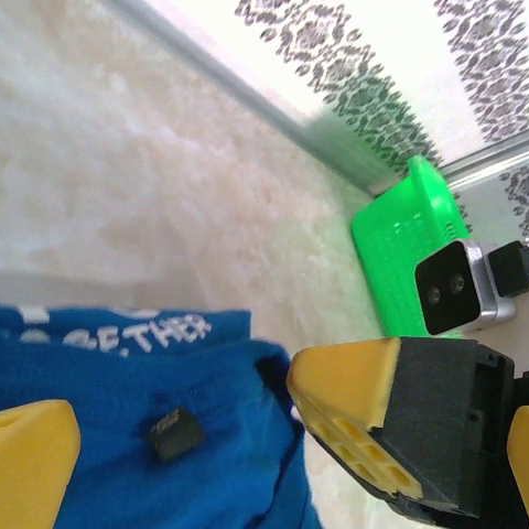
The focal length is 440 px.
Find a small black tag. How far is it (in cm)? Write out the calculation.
Position in the image: (175, 432)
Edges: (163, 418), (187, 452)
Size in pixels = √((187 − 163)² + (452 − 418)²) = 42 px
True size ≈ 1.3 cm
Depth = focal length × true size / size in pixels = 440 × 1.3 / 42 = 13.6 cm
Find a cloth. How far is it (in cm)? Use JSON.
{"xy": [110, 380], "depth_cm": 13.7}
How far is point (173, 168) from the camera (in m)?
0.264
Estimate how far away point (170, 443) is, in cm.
13.5
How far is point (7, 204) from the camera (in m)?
0.167
